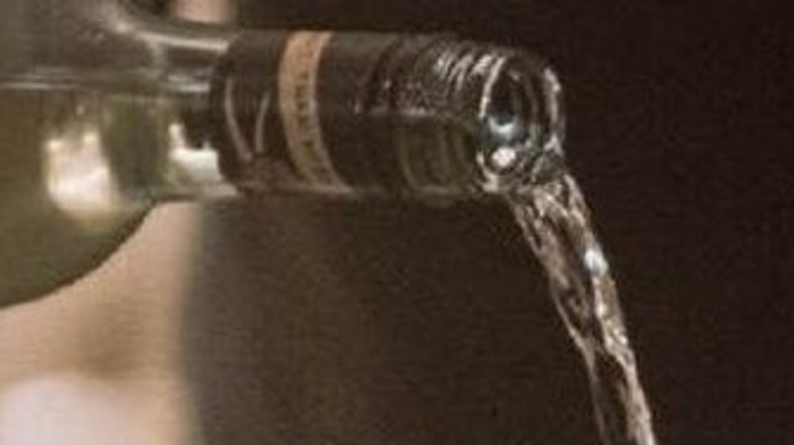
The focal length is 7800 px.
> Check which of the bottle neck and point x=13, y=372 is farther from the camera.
Point x=13, y=372.
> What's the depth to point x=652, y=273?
1.80 meters.
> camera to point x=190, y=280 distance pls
1.83 meters.
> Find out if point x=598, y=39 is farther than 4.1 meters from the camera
No.
